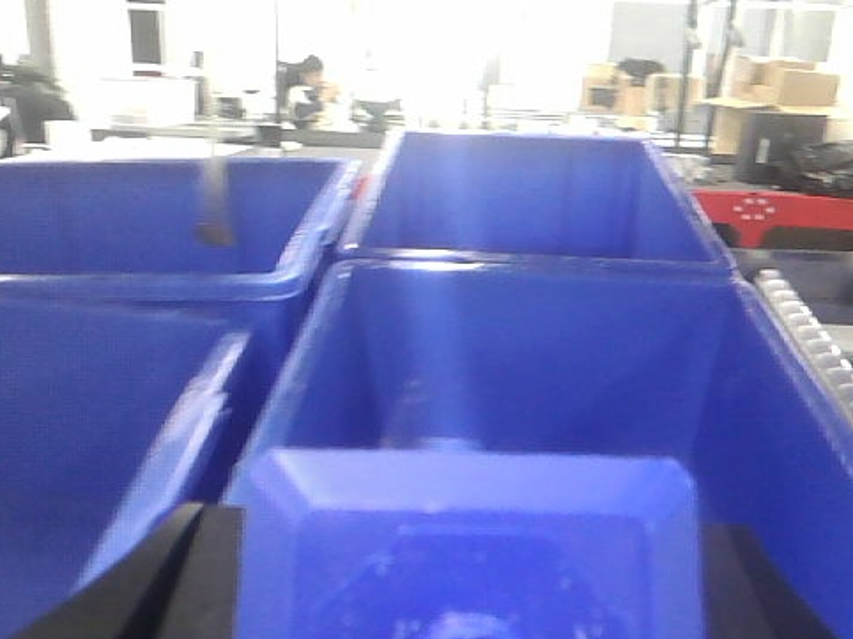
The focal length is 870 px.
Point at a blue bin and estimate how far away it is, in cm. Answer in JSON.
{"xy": [448, 195], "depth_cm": 114.8}
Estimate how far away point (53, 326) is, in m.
0.629
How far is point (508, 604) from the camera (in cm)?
7.8
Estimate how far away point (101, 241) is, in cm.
94.2
